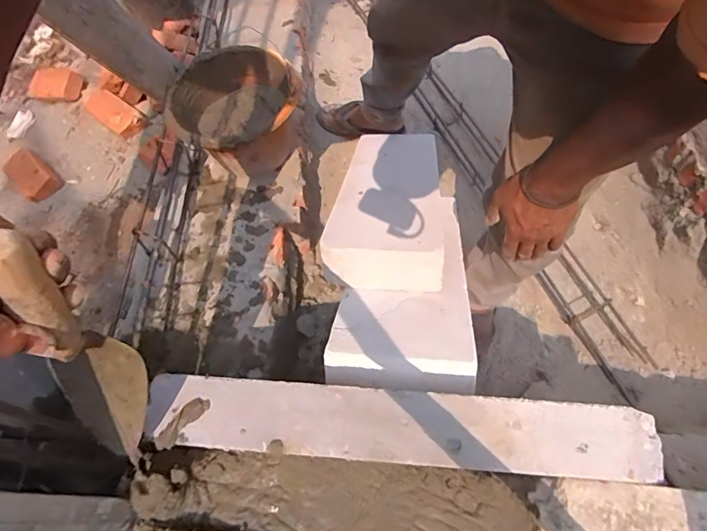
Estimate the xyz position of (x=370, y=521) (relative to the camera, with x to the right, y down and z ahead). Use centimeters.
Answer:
(2.3, 28.1, 53.5)

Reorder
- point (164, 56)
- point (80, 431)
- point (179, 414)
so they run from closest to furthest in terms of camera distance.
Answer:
point (179, 414), point (80, 431), point (164, 56)

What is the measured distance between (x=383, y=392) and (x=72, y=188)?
1.01 m

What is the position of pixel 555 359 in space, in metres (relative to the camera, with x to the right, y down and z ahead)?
(0.419, 0.188, 0.916)

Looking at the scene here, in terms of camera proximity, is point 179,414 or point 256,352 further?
point 256,352

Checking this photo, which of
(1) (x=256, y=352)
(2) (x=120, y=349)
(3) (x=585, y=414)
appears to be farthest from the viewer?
(1) (x=256, y=352)

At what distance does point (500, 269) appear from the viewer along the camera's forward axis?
0.77 m

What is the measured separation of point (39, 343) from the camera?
13.57 inches

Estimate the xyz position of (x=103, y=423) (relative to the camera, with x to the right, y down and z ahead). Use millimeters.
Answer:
(-248, 155, 495)

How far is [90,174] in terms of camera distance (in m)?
1.16

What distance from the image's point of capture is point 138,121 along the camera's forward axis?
1.17 metres

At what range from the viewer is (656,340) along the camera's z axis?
0.90 m

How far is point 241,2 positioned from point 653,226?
121.7 cm

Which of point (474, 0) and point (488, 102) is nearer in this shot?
point (474, 0)

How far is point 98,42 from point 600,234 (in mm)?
1089

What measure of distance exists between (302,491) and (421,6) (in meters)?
0.65

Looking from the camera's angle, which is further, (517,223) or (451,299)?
(451,299)

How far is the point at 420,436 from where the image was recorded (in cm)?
50.9

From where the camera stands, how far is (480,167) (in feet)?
3.71

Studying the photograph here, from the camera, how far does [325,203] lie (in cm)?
114.0

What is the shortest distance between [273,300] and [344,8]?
111.9 cm

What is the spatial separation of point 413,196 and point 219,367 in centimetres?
44.8

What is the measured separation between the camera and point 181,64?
39.11 inches
